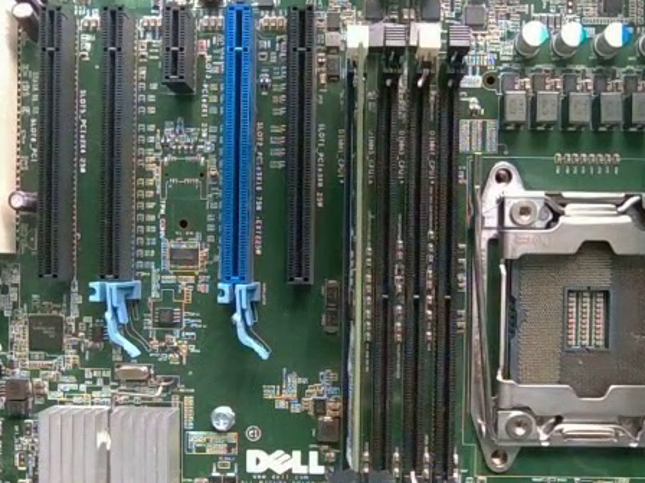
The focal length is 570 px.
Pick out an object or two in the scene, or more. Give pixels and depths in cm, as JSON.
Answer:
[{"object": "ribbed silver heat sink", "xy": [107, 469], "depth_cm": 18.5}]

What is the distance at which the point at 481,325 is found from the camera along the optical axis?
0.187 m

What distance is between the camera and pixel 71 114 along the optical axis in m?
0.198

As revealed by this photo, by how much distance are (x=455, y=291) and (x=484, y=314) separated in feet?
0.040

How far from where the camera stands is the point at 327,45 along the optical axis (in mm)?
197

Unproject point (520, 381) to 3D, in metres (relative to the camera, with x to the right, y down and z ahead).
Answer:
(0.067, 0.047, 0.186)

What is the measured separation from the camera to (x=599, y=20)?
0.196 metres

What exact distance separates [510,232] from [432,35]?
0.220ft

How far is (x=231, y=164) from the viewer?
190 mm

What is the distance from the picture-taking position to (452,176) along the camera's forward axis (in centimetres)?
19.3

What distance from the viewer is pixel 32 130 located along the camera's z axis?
20.1 centimetres

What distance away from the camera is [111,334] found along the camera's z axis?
0.590 feet

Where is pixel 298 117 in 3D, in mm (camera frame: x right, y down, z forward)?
(-8, -41, 192)

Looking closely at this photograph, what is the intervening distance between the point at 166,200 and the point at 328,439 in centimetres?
10.0

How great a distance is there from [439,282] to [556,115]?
67 millimetres
